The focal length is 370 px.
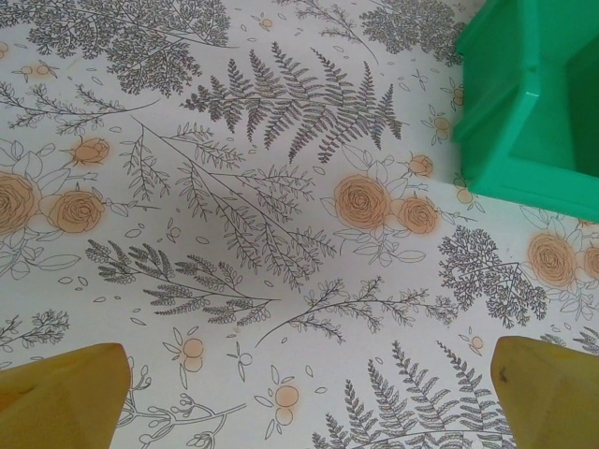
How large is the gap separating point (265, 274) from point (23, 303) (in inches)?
5.08

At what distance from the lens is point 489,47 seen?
263mm

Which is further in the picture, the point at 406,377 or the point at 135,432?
the point at 406,377

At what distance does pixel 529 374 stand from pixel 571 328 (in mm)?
219

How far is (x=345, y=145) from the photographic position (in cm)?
26.0

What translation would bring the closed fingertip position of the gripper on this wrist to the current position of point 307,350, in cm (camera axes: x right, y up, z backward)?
(0.1, -3.8, -11.7)

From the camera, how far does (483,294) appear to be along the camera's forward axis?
24.4 centimetres

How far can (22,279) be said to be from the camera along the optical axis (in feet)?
0.638

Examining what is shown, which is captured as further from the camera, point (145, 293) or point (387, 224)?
point (387, 224)

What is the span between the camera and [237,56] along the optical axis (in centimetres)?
26.7

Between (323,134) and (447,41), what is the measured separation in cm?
15.6

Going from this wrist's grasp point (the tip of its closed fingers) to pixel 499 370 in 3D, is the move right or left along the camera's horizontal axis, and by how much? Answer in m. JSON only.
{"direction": "right", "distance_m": 0.048}

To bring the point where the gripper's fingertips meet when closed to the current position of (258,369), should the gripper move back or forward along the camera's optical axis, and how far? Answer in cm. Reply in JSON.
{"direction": "forward", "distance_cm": 10.9}

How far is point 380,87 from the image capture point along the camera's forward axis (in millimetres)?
283

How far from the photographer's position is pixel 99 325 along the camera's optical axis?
0.195m

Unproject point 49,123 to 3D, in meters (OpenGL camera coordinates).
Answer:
(-0.158, 0.063, -0.224)

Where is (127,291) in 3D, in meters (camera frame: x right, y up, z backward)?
(-0.098, -0.037, -0.203)

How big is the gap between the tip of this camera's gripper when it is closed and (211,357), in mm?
125

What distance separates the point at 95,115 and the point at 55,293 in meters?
0.113

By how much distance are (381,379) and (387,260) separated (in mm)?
73

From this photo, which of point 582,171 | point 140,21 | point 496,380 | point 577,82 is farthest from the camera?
point 577,82

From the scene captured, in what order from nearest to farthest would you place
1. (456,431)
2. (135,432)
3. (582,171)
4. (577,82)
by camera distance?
(135,432)
(456,431)
(582,171)
(577,82)

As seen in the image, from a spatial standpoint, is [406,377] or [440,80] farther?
[440,80]

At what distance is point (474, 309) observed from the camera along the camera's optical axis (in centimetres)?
23.9

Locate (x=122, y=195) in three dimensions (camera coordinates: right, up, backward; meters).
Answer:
(-0.109, 0.018, -0.219)

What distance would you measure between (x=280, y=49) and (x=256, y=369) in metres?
0.227

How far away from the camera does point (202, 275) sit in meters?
0.213
